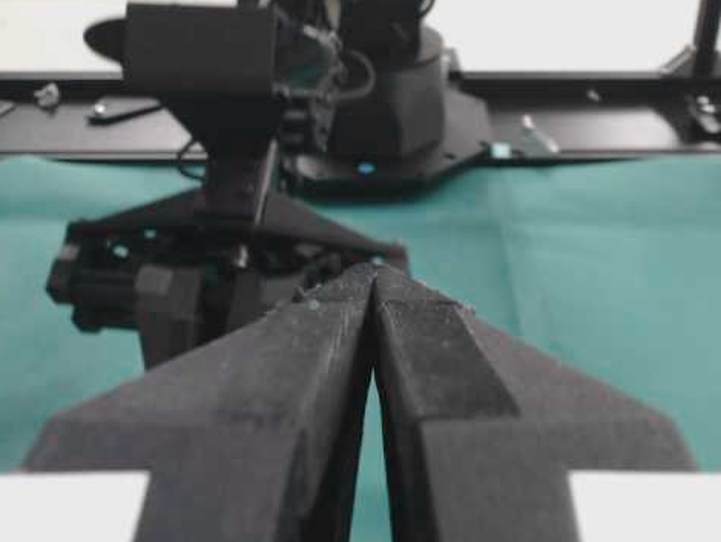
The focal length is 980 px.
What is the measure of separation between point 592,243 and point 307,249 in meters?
0.297

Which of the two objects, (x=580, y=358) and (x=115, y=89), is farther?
(x=115, y=89)

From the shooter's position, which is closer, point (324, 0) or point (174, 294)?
point (174, 294)

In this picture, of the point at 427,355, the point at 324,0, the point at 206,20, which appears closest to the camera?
the point at 427,355

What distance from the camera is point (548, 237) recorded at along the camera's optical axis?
61.9 cm

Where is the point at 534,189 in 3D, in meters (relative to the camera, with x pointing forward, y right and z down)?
(0.667, 0.119, -0.056)

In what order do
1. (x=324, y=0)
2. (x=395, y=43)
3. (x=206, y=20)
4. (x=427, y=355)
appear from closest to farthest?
(x=427, y=355) → (x=206, y=20) → (x=324, y=0) → (x=395, y=43)

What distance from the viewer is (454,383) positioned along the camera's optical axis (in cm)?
7.2

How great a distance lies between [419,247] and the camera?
60.8 cm

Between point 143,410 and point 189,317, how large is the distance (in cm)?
27.4

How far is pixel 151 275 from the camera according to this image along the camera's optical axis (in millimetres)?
337

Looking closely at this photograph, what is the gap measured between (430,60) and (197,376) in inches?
23.75

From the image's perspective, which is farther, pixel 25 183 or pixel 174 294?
pixel 25 183

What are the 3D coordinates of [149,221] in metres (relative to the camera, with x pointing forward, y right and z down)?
(0.362, -0.078, -0.018)

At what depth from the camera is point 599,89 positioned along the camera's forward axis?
80.8cm

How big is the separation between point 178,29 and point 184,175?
0.359 m

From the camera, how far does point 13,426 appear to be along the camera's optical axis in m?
0.471

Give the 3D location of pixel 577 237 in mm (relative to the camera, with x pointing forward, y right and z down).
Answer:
(620, 138, -21)

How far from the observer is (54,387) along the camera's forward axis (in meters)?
0.495

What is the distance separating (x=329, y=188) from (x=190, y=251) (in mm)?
299

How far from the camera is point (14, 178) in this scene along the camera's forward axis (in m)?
0.658

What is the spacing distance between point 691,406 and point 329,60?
25.2 cm

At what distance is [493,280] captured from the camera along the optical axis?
1.906ft
